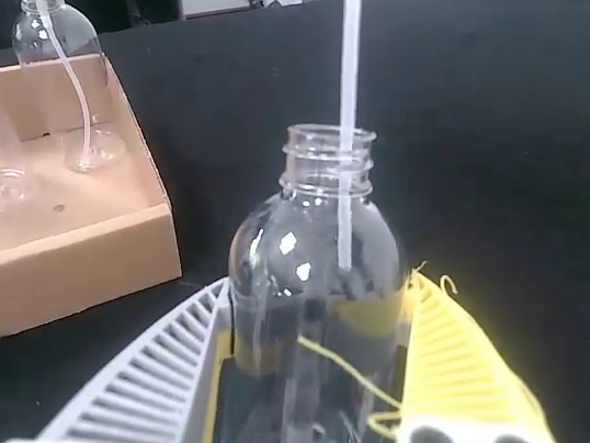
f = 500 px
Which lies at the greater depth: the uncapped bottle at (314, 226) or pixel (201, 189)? pixel (201, 189)
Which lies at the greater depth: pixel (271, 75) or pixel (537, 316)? pixel (271, 75)
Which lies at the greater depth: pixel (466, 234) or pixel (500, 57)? pixel (500, 57)
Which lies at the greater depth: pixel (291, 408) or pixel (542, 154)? pixel (542, 154)
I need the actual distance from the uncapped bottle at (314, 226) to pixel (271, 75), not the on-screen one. approx. 36.3 centimeters
